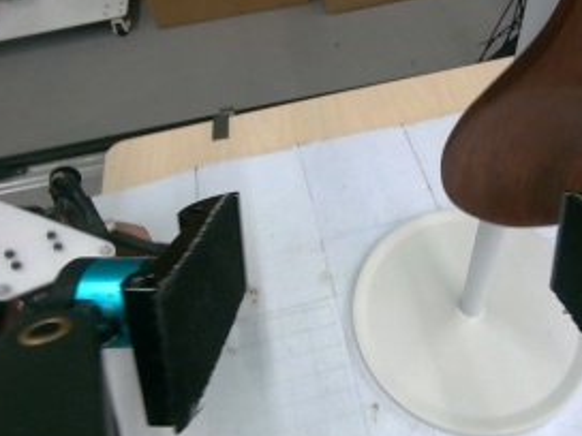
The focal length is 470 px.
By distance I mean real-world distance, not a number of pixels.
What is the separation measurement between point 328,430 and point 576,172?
0.934ft

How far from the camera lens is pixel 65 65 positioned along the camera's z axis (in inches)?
72.05

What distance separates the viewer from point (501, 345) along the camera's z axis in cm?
37.1

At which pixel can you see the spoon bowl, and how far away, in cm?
(540, 142), 17.6 cm

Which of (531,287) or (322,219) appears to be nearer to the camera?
(531,287)

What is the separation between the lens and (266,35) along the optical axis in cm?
172.4

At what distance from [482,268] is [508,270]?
0.10 meters

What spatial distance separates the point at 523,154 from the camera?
0.18m

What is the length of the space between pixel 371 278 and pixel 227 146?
267mm

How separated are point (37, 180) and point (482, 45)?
1.48 metres

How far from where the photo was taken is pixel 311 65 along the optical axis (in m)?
1.58

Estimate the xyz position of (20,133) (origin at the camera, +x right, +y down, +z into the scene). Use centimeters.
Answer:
(-88.4, -28.1, 164.4)

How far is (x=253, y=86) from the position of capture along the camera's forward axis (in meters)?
1.57

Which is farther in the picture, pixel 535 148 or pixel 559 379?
pixel 559 379

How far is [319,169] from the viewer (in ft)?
1.72

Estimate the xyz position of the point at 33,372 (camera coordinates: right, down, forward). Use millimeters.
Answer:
(-29, 18, 58)

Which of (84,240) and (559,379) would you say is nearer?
(84,240)

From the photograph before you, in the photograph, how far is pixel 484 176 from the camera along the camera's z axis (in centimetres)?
19.9
